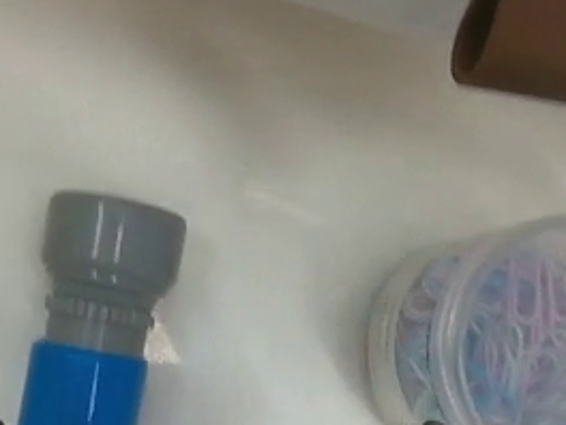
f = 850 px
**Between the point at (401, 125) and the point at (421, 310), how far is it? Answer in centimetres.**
About 6.2 centimetres, straight-line.

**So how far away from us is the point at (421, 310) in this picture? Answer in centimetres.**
Somewhere near 19.7 centimetres.

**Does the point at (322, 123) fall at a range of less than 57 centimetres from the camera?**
yes

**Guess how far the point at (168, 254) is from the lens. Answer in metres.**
It's roughly 0.194 metres from the lens.

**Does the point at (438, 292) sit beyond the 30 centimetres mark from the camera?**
no

